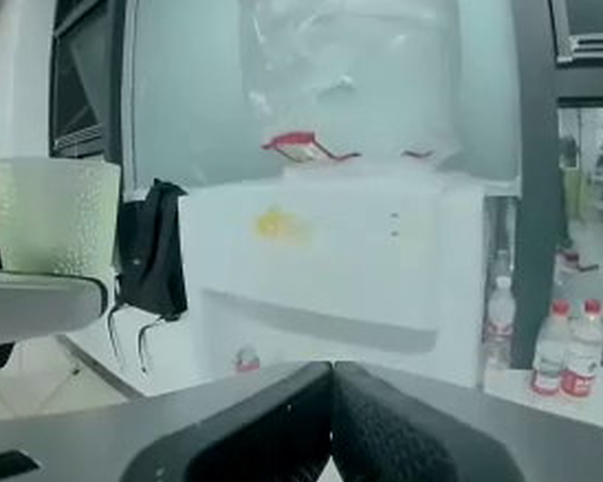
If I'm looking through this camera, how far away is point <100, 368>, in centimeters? 134.1 centimeters
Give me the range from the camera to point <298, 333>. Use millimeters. 335 millimeters
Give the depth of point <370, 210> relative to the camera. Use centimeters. 23.2 centimeters
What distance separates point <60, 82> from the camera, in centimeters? 179.7 centimeters
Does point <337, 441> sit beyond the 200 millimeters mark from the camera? no
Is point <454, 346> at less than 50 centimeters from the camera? yes
